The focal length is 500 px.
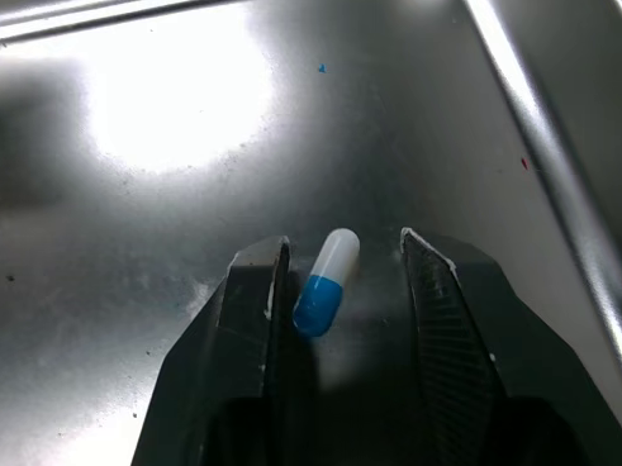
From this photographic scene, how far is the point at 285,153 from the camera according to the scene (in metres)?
0.12

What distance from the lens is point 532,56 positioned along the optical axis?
0.11 meters

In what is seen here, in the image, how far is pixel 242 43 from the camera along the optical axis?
0.13 meters

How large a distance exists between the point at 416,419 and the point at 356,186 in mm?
50

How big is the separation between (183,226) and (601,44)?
0.10 m

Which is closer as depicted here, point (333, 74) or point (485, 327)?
point (485, 327)

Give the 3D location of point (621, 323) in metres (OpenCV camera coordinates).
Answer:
(0.059, 0.017, 0.096)

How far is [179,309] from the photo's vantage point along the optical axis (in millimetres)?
104

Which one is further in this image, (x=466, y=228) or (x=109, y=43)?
(x=109, y=43)

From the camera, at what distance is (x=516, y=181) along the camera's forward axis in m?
0.11

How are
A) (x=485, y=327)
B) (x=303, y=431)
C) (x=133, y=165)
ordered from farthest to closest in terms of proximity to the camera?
(x=133, y=165) > (x=303, y=431) > (x=485, y=327)

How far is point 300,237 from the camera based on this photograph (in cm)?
10.9

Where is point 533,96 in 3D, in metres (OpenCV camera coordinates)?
(0.051, -0.031, 0.113)

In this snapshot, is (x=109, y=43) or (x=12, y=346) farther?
(x=109, y=43)

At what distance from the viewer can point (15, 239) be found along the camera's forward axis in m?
0.11

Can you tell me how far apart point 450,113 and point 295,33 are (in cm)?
4.8

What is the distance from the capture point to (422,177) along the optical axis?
4.47 inches

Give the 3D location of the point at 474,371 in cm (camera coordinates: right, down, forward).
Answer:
(2.1, 1.8, 6.5)

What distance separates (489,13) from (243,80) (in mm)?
65

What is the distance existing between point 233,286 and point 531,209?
0.07 meters

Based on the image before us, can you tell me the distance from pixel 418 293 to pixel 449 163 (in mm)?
37

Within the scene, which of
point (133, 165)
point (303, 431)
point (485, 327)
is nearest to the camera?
point (485, 327)

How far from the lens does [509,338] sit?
0.212 ft
